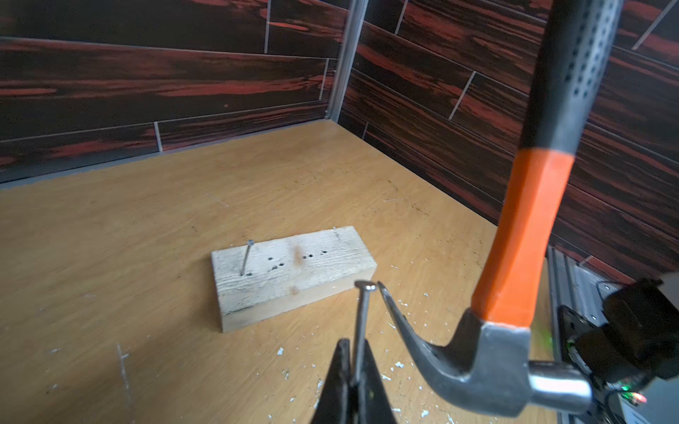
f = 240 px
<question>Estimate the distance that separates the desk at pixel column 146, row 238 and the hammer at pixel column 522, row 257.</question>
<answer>My estimate is 39.0 centimeters.</answer>
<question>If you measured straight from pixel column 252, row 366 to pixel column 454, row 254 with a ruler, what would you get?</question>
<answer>approx 39.3 centimeters</answer>
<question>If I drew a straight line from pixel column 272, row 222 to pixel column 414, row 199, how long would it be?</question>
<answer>They're about 33.8 centimeters apart.</answer>
